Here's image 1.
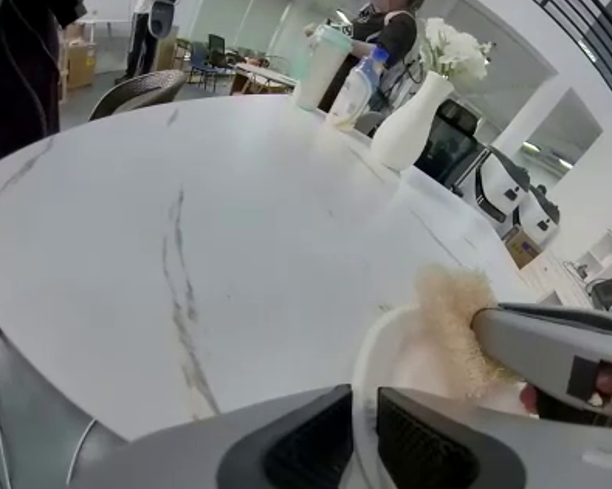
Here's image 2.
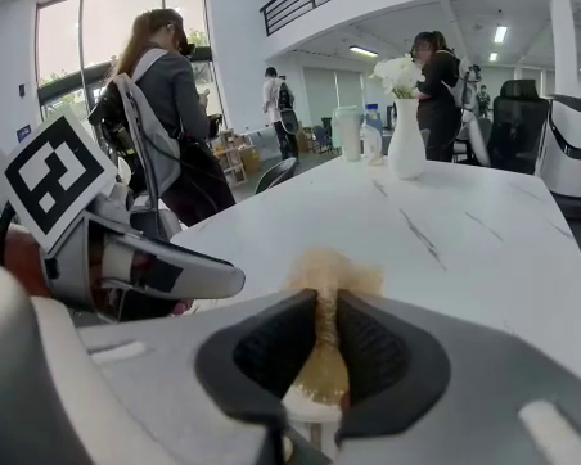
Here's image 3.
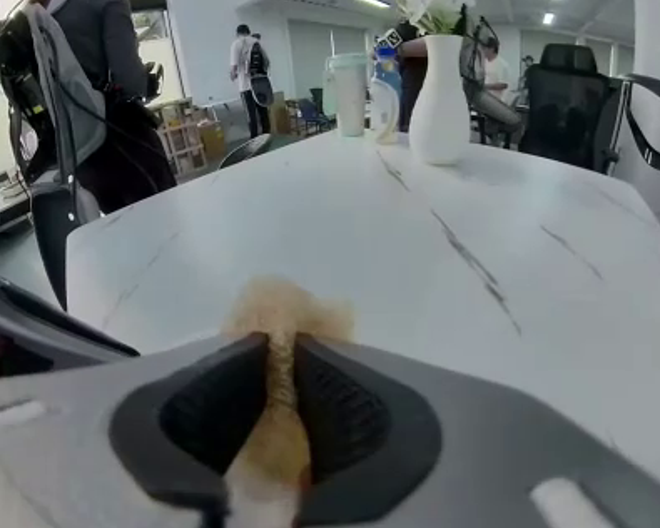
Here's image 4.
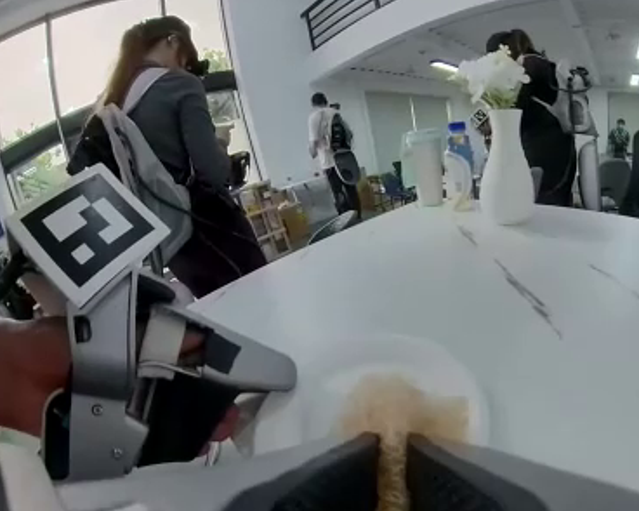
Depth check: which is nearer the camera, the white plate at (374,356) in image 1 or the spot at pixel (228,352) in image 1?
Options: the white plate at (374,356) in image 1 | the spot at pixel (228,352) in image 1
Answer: the spot at pixel (228,352) in image 1
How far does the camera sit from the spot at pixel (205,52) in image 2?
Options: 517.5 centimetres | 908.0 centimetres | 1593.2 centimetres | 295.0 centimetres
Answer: 295.0 centimetres
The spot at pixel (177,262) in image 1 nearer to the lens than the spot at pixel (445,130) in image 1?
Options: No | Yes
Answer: Yes
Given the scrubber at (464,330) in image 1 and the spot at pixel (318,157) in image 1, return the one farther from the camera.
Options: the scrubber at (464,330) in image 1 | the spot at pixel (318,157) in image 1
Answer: the spot at pixel (318,157) in image 1
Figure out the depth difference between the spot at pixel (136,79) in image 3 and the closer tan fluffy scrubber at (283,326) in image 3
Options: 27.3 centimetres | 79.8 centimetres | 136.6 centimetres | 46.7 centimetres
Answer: 27.3 centimetres
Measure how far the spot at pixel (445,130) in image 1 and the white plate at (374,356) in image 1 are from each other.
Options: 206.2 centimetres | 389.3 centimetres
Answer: 206.2 centimetres
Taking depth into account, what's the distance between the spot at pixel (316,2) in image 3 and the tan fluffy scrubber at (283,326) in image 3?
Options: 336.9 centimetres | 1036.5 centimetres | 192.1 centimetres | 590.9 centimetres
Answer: 590.9 centimetres
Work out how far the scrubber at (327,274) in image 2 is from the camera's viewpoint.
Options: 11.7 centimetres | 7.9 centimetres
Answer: 11.7 centimetres
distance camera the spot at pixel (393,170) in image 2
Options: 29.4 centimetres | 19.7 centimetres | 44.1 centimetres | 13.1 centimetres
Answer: 44.1 centimetres
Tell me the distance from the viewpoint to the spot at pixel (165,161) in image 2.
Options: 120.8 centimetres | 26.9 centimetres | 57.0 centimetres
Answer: 57.0 centimetres
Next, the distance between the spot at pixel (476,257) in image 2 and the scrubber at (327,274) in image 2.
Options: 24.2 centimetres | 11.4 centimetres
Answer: 24.2 centimetres
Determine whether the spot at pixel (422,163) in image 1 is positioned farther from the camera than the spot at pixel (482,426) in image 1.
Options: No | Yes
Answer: Yes
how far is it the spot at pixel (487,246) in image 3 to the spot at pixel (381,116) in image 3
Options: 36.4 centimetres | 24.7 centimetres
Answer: 36.4 centimetres
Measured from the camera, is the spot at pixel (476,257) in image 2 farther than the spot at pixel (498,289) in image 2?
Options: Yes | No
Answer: Yes
